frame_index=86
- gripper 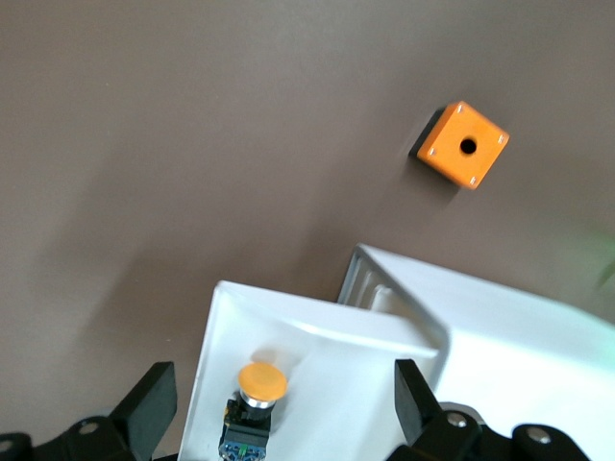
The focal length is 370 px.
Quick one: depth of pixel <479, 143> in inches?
17.2 inches.

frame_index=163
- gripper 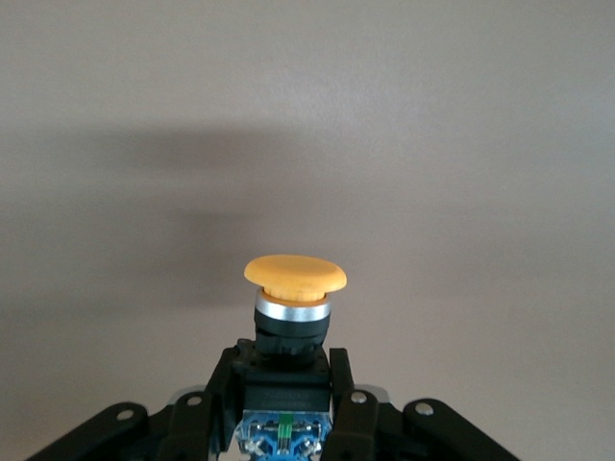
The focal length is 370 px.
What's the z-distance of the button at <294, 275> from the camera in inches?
5.7 inches.

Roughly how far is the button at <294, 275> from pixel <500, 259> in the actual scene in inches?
9.4 inches.

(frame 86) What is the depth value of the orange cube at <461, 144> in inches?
17.4 inches.

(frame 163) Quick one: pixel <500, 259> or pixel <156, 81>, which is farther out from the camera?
Pixel <500, 259>.

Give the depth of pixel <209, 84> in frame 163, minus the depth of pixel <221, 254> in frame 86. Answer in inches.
-9.2 inches.

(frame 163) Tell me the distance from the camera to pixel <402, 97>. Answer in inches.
10.7 inches.

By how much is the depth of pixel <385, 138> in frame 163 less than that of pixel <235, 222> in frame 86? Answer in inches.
8.1 inches.

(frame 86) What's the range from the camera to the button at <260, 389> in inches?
11.2 inches.

